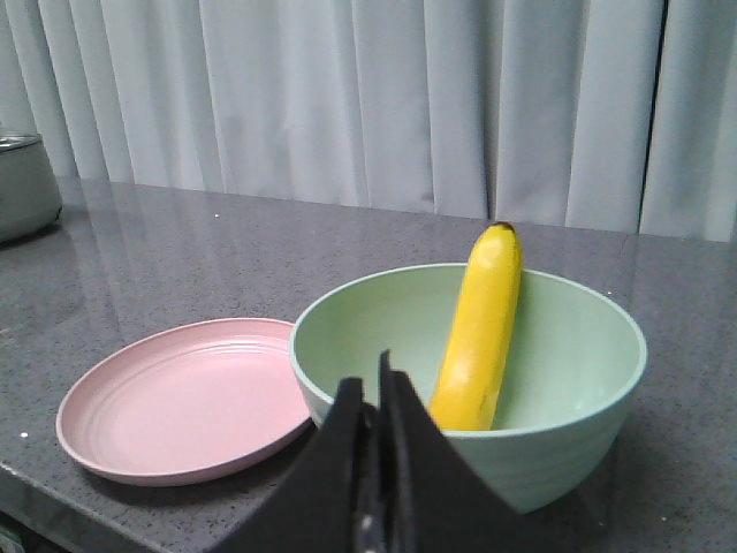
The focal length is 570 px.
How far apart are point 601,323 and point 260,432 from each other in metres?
0.238

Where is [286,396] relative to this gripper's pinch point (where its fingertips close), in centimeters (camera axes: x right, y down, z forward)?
(-6.3, 7.0, 31.8)

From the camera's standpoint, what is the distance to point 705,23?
0.625m

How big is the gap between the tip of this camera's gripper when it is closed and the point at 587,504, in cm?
27.0

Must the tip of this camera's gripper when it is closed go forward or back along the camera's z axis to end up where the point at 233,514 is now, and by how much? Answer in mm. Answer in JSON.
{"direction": "forward", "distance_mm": 222}

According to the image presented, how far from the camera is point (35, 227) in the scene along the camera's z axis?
888mm

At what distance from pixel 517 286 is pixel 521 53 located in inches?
17.92

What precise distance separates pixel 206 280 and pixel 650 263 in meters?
0.516

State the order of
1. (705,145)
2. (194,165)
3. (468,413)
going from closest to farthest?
(468,413), (705,145), (194,165)

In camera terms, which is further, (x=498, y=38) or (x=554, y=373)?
(x=498, y=38)

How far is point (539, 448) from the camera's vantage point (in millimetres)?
249

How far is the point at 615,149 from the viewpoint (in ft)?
2.352

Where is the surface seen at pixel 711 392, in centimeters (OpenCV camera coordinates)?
(25.4, 9.5, 42.1)

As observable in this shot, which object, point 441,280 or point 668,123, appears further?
point 668,123

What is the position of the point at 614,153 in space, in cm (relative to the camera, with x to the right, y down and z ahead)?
(31.4, -13.8, 71.9)

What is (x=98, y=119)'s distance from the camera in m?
1.187

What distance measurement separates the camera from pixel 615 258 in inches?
26.26

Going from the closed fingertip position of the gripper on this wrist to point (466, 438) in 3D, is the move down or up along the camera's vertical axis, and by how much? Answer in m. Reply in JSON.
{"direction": "down", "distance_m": 0.043}

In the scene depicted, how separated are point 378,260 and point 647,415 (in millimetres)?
372

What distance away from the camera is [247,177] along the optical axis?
3.416 ft

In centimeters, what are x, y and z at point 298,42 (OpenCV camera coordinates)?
(-10.3, -34.5, 88.8)

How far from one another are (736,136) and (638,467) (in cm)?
47.6

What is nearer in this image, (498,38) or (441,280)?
(441,280)

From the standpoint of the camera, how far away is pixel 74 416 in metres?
0.406

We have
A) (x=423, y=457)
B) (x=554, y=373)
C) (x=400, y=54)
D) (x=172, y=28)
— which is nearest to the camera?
(x=423, y=457)

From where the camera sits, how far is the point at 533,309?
40.0 cm

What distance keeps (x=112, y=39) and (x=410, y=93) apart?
2.073 ft
